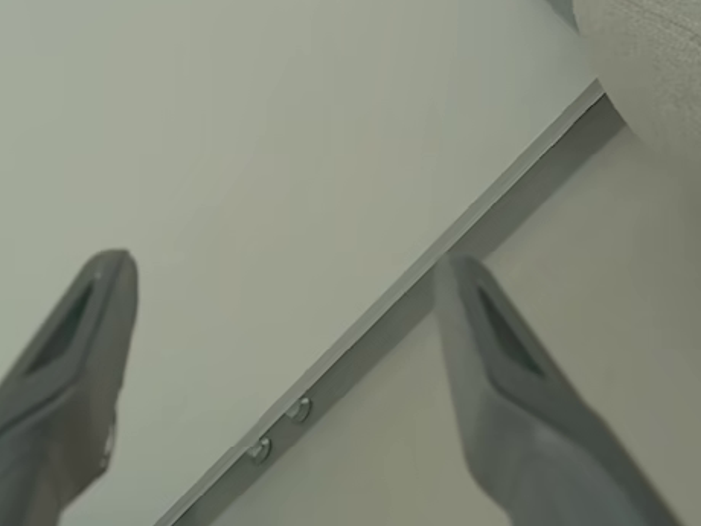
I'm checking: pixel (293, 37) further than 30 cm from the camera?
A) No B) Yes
B

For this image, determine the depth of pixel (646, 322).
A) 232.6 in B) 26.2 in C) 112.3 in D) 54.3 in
B

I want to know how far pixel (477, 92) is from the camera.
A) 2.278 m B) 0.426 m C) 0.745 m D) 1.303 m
C

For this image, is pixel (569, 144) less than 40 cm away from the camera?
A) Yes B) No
B

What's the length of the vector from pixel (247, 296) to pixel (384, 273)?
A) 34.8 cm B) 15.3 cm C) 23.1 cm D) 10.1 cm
B

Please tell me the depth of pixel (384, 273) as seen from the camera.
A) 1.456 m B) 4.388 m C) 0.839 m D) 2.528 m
C

